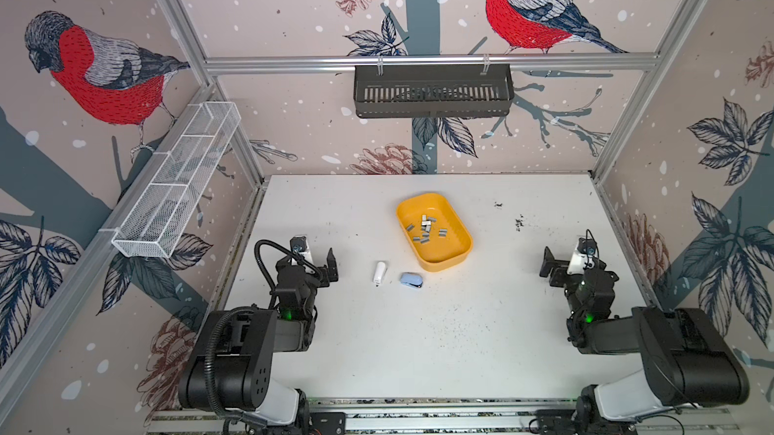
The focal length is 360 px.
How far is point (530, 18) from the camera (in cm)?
89.3
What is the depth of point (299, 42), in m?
0.92
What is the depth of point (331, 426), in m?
0.75
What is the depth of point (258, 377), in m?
0.46
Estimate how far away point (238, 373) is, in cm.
44.8
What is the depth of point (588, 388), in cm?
68.0
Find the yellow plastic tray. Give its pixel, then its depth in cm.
(438, 237), 107.8 cm
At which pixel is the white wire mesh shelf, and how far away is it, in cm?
(154, 223), 71.9 cm
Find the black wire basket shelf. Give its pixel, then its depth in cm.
(392, 93), 108.1 cm
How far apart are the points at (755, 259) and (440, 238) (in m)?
0.69
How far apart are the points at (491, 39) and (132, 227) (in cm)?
91.2
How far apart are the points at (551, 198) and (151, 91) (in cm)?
113.4
